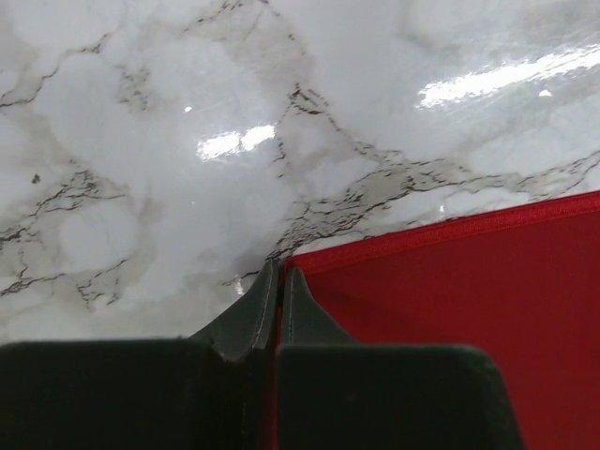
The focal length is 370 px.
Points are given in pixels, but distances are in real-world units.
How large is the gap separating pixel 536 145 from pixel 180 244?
142mm

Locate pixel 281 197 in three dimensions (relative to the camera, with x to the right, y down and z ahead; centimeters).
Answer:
(-0.8, -1.2, 14.2)

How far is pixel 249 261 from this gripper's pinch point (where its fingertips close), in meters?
0.016

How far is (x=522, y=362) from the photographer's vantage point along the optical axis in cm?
16.7

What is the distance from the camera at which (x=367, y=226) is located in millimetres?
146

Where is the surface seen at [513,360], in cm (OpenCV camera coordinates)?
(9.7, 6.0, 16.7)

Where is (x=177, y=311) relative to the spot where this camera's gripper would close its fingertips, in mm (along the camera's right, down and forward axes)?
(-48, 17, 10)

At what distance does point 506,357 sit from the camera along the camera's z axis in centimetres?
16.7

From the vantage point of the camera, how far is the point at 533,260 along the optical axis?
0.491ft

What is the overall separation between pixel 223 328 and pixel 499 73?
12.4 cm

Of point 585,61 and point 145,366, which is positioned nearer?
point 145,366

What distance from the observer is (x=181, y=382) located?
3.4 centimetres

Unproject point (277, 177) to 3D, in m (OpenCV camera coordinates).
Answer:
(-0.010, -0.020, 0.140)

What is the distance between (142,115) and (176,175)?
0.024 m

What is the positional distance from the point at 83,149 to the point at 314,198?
0.089 meters

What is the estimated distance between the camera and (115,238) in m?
0.148

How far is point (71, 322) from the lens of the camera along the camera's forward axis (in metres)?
0.161

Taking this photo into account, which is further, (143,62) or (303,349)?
(143,62)

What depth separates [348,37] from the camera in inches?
4.87

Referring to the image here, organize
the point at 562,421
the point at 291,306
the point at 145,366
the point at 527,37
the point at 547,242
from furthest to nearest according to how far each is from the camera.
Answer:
the point at 562,421 → the point at 547,242 → the point at 527,37 → the point at 291,306 → the point at 145,366

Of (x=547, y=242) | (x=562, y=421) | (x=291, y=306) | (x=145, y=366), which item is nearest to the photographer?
(x=145, y=366)

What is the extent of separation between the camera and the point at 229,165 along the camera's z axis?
0.138 m

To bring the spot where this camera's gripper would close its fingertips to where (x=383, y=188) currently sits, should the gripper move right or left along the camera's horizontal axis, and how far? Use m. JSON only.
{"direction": "right", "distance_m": 0.037}

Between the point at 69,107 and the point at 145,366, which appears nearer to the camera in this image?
the point at 145,366

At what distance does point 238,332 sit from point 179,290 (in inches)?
3.33

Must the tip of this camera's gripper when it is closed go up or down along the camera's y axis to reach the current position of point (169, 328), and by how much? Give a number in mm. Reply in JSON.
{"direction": "down", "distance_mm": 25}

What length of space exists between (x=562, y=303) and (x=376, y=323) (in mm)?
80
